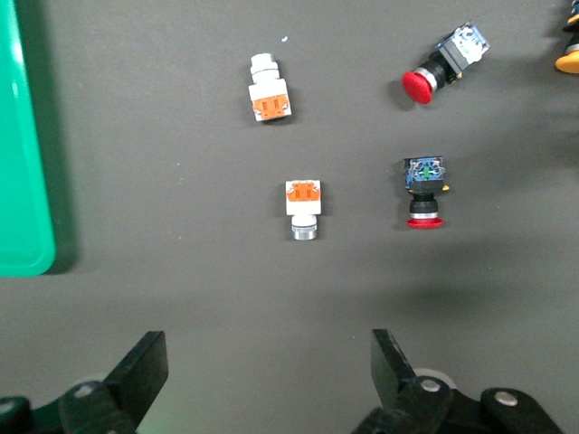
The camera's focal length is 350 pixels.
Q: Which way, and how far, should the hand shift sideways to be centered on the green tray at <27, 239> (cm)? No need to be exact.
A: Left 31cm
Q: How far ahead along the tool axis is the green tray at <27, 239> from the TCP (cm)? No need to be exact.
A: 25cm
